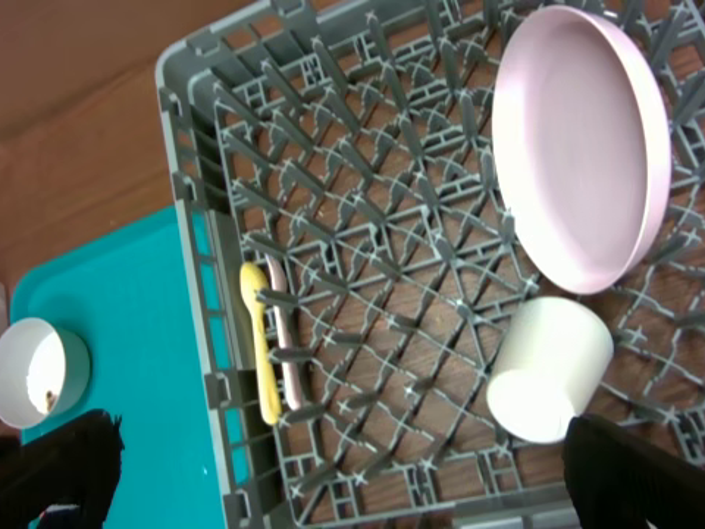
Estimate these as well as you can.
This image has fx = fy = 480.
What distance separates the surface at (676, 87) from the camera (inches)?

15.7 in

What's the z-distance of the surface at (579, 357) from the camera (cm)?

31.5 cm

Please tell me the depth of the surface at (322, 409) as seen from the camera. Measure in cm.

44.1 cm

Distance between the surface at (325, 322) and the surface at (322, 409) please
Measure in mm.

80 mm

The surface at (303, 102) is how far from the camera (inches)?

20.1 in

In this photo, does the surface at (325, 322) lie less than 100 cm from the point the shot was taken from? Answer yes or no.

Yes

